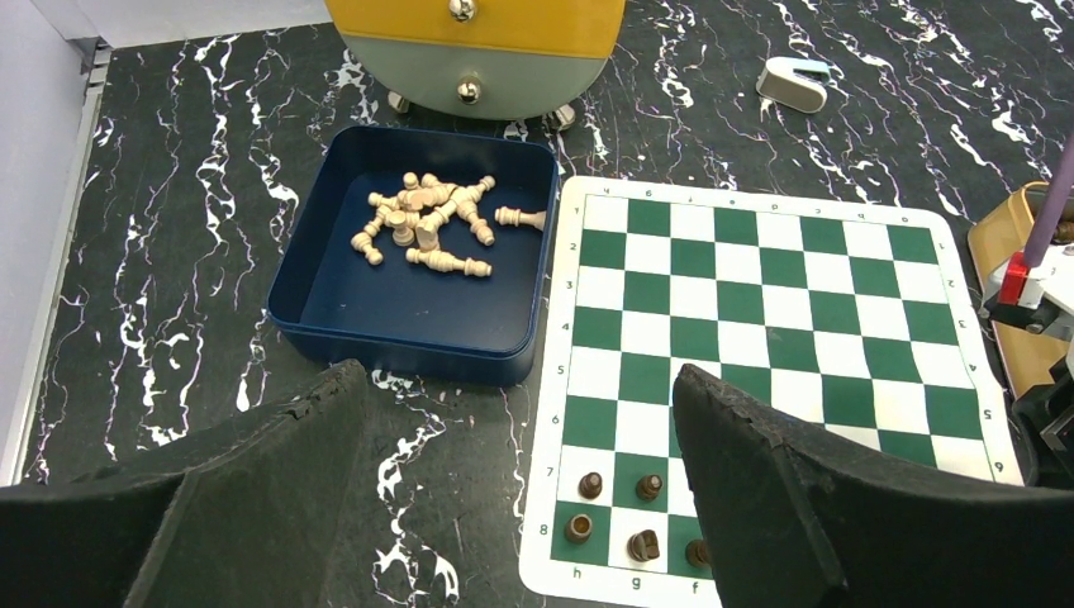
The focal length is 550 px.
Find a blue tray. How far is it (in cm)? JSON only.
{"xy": [397, 316], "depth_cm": 42.3}
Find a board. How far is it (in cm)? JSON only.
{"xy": [799, 294], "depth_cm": 43.4}
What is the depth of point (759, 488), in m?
0.09
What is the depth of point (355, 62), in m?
0.56
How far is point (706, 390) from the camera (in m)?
0.12
